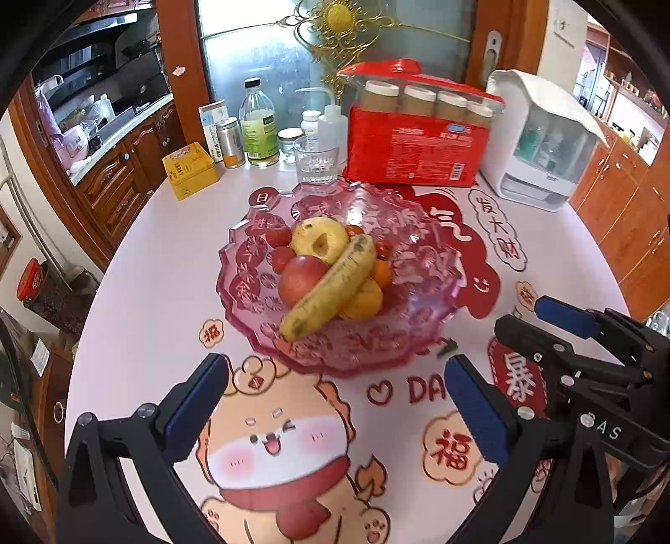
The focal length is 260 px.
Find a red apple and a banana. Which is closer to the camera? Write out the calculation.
Red apple: at (300, 278), depth ≈ 26.3 cm
Banana: at (331, 289), depth ≈ 23.2 cm
Comparison: 23.2 < 26.3
Closer: banana
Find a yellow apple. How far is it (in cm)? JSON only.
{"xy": [318, 241], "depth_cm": 30.8}
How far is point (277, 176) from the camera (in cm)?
48.4
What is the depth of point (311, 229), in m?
0.304
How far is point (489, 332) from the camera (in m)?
0.300
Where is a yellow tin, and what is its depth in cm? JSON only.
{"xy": [191, 170], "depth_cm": 43.5}
